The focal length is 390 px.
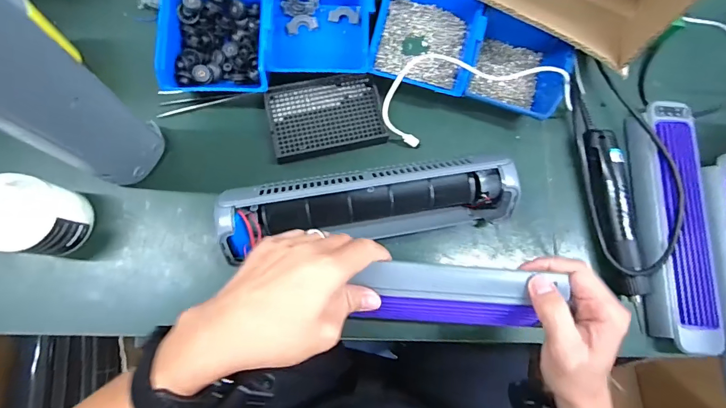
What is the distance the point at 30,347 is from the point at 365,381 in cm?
99.8

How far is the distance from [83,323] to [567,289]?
48.1 cm

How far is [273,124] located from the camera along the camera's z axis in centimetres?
46.8

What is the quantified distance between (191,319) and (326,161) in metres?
0.25

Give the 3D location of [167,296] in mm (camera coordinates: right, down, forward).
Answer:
(-212, 101, 428)

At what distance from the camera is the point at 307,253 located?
11.19 inches

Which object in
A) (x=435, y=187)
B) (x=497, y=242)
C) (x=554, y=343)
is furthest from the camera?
(x=497, y=242)

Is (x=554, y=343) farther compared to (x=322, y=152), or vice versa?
(x=322, y=152)

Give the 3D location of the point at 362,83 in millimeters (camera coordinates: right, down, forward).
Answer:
(-1, -149, 490)

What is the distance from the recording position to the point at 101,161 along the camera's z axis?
0.39 meters

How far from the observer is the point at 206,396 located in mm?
283

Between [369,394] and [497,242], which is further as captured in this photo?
[369,394]

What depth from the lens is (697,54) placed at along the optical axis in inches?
21.16

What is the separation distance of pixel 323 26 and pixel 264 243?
33.1cm

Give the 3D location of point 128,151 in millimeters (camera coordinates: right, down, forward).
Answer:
(-241, -54, 405)

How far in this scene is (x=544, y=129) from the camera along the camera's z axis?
49.9 cm

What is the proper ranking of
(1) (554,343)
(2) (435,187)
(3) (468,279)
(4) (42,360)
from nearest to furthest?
1. (1) (554,343)
2. (3) (468,279)
3. (2) (435,187)
4. (4) (42,360)

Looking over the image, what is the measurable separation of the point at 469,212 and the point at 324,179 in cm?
17.8

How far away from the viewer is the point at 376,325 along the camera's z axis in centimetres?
48.9

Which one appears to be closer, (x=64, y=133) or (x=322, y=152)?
(x=64, y=133)

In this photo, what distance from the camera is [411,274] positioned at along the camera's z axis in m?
0.35

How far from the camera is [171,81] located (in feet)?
1.47

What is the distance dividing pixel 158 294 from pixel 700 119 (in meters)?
0.72
